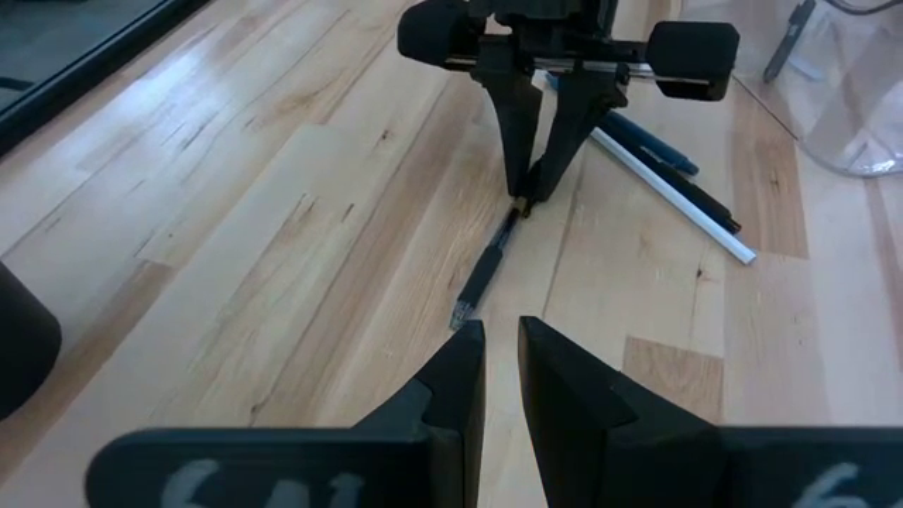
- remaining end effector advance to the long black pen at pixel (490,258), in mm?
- Along the gripper's pointing direction, the long black pen at pixel (490,258) lies ahead of the fingertips by 153 mm.
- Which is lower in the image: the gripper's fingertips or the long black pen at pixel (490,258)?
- In the image, the gripper's fingertips appear lower than the long black pen at pixel (490,258).
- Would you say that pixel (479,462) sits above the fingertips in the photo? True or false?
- False.
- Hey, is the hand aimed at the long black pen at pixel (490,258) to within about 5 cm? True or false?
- True
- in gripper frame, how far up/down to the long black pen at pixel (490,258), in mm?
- The TCP, moving up or down in the gripper's own frame to center on the long black pen at pixel (490,258), needs to go 35 mm down.
